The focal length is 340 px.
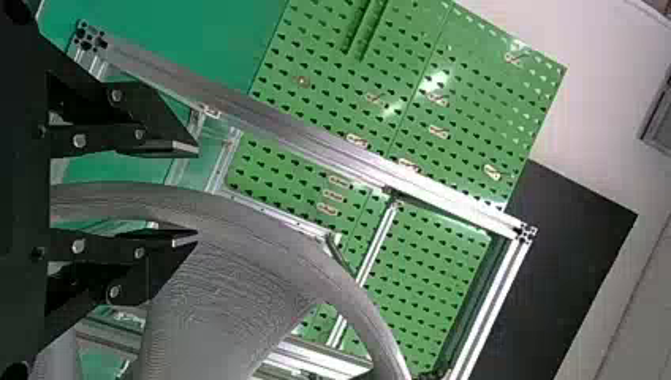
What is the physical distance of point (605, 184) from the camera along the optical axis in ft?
4.761

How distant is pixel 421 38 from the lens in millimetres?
1153

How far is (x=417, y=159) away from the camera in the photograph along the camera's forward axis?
3.902ft

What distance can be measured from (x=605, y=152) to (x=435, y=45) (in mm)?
911

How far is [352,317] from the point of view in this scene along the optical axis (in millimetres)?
174

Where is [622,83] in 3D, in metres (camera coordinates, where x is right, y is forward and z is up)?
(1.208, 1.419, 0.458)

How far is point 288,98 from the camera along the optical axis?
1.103 meters

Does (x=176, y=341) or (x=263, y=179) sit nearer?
(x=176, y=341)

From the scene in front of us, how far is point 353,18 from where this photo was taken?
3.648 feet

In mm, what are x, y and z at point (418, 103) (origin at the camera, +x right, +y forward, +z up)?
(289, 1171, 304)

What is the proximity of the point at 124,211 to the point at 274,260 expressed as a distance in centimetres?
7.0

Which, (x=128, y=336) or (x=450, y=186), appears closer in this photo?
(x=128, y=336)

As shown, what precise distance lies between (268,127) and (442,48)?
107.0 cm

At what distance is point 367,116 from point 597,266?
1180 mm

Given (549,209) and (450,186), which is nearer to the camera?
(450,186)

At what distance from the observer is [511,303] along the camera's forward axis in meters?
1.380

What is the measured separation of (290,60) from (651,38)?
1521 mm

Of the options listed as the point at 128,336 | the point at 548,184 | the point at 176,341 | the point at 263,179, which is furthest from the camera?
the point at 548,184

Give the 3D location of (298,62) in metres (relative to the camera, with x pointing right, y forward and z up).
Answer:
(-0.117, 1.097, 0.418)

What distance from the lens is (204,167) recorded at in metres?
0.950

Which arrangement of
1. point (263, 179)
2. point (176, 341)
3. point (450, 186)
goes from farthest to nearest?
point (450, 186), point (263, 179), point (176, 341)

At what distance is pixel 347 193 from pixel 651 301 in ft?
4.869

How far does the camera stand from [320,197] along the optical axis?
3.771 ft
